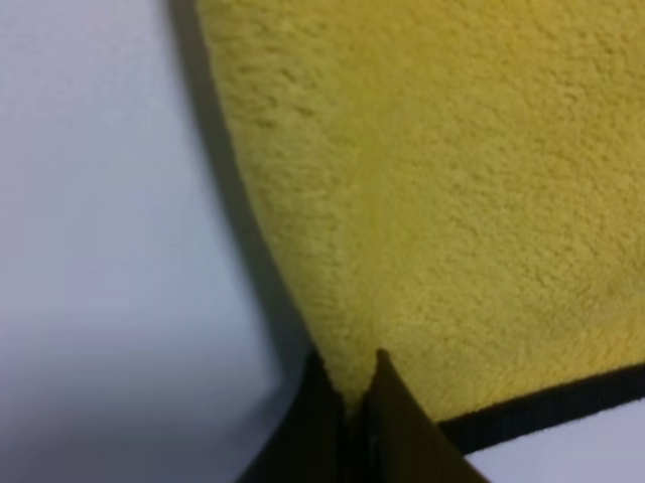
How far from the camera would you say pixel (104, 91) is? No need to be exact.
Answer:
Close to 10 cm.
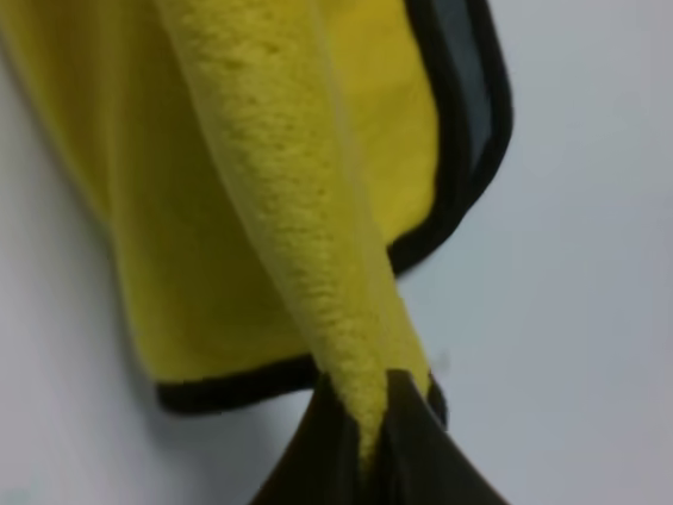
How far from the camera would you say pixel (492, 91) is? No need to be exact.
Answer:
Close to 26 cm.
